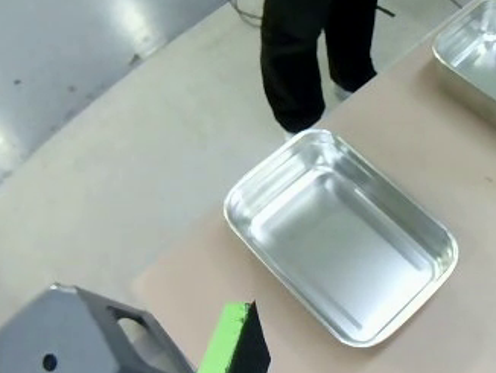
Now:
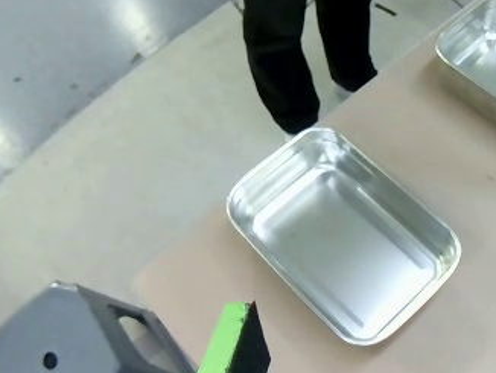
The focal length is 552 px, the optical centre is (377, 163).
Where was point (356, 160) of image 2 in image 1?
[353, 162]
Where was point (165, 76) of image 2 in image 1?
[164, 78]
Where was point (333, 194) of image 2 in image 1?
[331, 195]
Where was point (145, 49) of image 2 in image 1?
[143, 50]
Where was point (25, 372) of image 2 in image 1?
out of view
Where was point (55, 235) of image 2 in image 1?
[55, 236]
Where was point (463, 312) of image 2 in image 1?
[461, 314]
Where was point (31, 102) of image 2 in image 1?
[30, 104]
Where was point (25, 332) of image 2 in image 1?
[24, 334]
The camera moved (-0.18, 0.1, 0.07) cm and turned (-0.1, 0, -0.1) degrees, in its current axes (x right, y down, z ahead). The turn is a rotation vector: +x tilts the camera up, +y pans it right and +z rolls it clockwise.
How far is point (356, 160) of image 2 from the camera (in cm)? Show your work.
Match in image 1: (353, 162)
Lens distortion: small
With the camera's turn undone = (353, 162) rotated by (0.1, 0, 0.1) degrees = (353, 161)
Shift in x = 353 - 356 = -3 px, too small to triangulate
Estimated depth ~ 49.3 cm
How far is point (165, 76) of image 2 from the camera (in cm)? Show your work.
Match in image 1: (164, 78)
Lens distortion: too large to triangulate
Estimated depth ~ 177.1 cm
